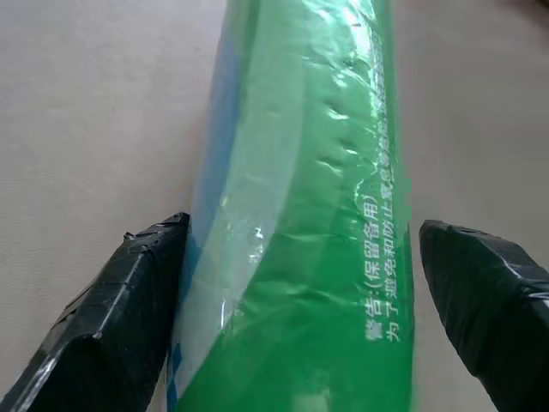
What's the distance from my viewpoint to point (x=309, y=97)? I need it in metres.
It's roughly 0.070 m from the lens.
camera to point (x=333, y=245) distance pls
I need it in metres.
Its depth is about 0.063 m.
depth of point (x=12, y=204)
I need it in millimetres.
Looks like 102 mm.
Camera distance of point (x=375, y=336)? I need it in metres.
Maybe 0.061 m.
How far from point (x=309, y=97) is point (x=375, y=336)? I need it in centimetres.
approx 4.8 cm
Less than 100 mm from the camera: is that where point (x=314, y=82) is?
yes
